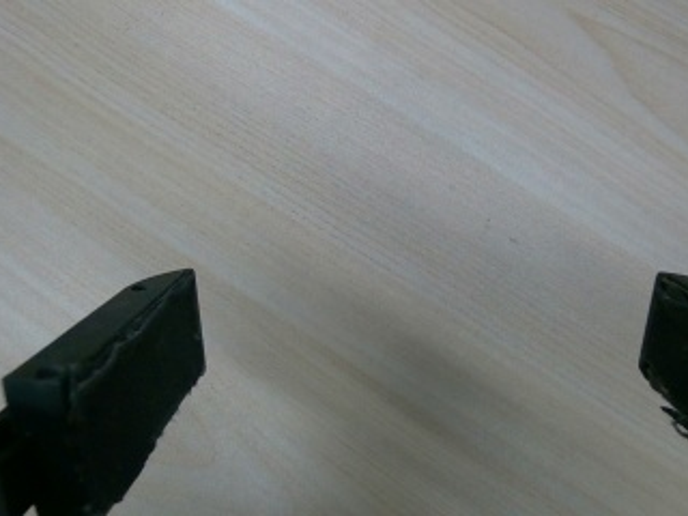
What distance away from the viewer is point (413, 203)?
15.9 cm

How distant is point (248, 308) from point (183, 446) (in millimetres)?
46

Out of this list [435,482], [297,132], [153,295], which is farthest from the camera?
[297,132]

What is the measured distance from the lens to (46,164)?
16.6 centimetres

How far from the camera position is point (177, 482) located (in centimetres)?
14.7

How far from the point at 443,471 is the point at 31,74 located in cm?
19.5

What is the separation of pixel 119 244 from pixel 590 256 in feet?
0.519

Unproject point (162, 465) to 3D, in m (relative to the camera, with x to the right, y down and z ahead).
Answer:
(-0.056, 0.064, 0.148)

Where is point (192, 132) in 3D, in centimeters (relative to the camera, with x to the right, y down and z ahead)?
(-5.2, -4.4, 16.6)

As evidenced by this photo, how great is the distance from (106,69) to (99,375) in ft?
0.476

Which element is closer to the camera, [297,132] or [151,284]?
[151,284]

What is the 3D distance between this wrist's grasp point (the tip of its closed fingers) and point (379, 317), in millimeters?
44

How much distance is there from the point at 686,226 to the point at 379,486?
0.136m

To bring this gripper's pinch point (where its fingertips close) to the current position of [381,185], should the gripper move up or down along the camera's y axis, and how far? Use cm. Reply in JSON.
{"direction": "up", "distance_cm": 3.1}

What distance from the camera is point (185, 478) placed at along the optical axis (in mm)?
147

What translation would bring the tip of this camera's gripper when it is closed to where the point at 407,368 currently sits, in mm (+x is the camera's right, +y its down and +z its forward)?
(4, 29, 38)

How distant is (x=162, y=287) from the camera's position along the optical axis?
0.081 metres

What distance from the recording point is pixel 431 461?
0.474ft

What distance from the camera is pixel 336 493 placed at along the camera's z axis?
144 mm

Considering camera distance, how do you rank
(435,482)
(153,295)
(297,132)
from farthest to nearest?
(297,132) → (435,482) → (153,295)

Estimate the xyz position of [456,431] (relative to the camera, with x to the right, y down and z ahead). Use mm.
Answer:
(36, 55, 146)

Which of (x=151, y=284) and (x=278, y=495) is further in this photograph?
(x=278, y=495)

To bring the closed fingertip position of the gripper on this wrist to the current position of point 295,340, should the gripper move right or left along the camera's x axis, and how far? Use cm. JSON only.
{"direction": "left", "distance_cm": 3.2}

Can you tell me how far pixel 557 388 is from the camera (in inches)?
5.76

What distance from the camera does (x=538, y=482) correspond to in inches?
5.58

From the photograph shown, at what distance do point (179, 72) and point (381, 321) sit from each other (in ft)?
0.372

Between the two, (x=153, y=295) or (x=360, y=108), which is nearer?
(x=153, y=295)
